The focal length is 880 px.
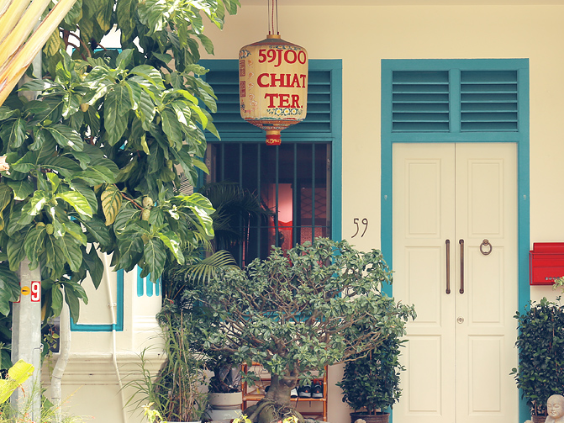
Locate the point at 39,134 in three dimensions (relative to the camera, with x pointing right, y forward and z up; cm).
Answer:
(-110, 410, 35)

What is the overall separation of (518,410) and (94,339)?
11.6 ft

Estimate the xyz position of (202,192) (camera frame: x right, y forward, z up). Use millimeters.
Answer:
(-635, 7121, 156)

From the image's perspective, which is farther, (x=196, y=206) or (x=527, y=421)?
(x=527, y=421)

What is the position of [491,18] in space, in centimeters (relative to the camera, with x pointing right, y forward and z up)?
(177, 737, 163)

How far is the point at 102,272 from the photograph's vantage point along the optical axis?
4.59 metres

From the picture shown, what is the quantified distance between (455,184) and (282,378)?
2352 millimetres

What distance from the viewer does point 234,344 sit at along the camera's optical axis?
6.11 metres

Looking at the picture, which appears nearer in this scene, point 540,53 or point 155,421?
point 155,421

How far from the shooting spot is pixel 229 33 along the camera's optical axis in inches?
295

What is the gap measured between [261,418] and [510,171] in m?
2.96

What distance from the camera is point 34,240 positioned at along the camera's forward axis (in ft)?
13.1

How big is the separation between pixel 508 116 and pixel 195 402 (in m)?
3.51

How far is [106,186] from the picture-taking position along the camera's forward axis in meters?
4.41

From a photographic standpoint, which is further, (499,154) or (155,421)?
(499,154)

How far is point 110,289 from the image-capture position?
5888mm

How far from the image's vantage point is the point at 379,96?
292 inches

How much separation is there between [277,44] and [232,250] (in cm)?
184

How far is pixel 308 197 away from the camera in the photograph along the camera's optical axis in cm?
753

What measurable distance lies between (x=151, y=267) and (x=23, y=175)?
2.35 ft

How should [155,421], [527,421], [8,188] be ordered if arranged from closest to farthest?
[8,188]
[155,421]
[527,421]

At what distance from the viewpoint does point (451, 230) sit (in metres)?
7.38

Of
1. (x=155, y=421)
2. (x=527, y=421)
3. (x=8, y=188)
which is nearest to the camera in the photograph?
(x=8, y=188)
